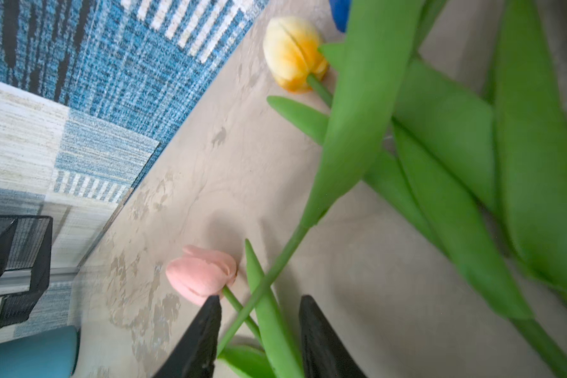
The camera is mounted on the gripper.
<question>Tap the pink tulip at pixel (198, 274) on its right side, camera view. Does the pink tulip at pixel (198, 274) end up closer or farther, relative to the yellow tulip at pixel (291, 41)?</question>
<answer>Farther</answer>
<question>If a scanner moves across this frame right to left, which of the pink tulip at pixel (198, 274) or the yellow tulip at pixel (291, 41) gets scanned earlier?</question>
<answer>The yellow tulip</answer>
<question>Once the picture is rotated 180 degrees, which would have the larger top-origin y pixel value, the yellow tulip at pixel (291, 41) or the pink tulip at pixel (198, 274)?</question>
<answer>The yellow tulip</answer>
